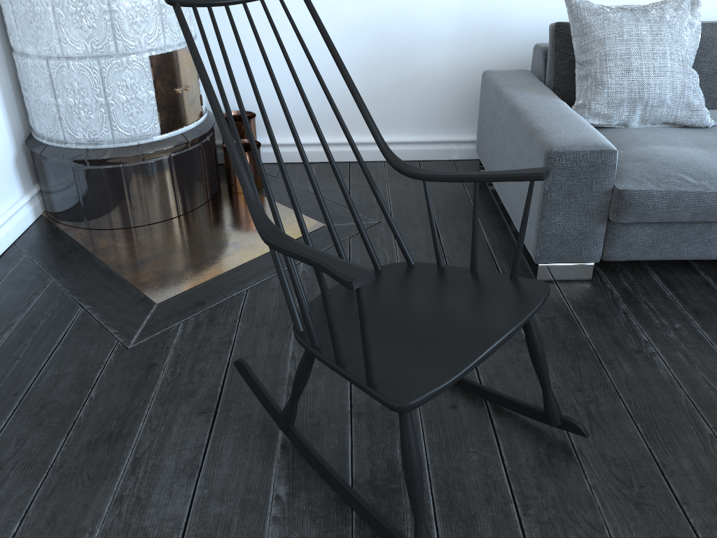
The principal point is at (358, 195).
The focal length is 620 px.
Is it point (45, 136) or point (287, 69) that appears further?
point (287, 69)

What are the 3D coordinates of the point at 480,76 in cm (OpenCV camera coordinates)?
(58, -57, 294)

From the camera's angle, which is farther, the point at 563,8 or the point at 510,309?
the point at 563,8

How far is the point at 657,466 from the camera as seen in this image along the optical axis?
1.40 m

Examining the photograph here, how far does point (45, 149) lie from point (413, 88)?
5.31ft

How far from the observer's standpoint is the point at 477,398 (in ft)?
5.23

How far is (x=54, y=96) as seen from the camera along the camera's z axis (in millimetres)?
2274

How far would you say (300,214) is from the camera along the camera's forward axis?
1441mm

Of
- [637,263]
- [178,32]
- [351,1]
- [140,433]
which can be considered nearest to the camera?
[140,433]

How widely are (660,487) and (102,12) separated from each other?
2.17m

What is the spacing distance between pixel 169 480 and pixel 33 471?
0.32 metres

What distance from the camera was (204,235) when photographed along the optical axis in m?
2.41

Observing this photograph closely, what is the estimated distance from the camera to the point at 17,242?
2.38 m

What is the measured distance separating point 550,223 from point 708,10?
1615 millimetres

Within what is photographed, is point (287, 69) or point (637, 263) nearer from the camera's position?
point (637, 263)

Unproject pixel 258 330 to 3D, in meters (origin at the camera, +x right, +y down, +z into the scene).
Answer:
(-0.30, 0.41, 1.86)

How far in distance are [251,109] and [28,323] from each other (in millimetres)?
1443

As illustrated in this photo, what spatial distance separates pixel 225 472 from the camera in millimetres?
1394

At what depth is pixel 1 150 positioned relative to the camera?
2.34 metres

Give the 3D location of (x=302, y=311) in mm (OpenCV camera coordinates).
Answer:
(-111, 230, 1225)

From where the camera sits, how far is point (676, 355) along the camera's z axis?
1734 millimetres

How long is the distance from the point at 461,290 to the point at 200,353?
0.82 m

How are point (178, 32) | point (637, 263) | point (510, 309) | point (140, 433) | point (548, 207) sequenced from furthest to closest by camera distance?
point (178, 32) > point (637, 263) > point (548, 207) > point (140, 433) > point (510, 309)
